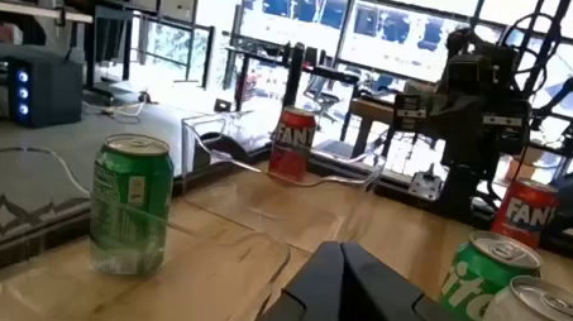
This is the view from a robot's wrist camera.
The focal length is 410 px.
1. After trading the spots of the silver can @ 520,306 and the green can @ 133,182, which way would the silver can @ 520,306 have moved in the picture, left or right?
left
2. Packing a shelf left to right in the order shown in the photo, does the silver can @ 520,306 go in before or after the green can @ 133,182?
after
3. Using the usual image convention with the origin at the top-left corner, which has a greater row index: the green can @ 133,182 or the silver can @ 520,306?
the silver can
